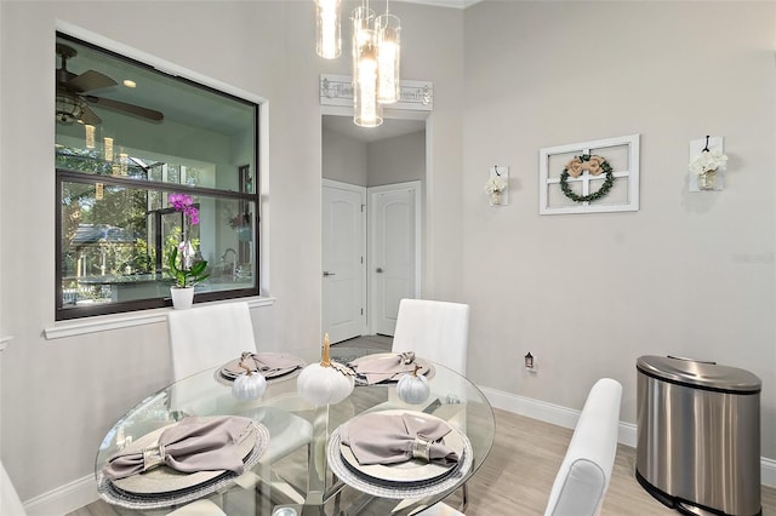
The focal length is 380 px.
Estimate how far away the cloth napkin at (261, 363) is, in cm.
180.9
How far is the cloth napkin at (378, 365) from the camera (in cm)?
178.8
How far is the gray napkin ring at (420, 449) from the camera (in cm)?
104.1
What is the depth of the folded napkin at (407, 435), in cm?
109.6
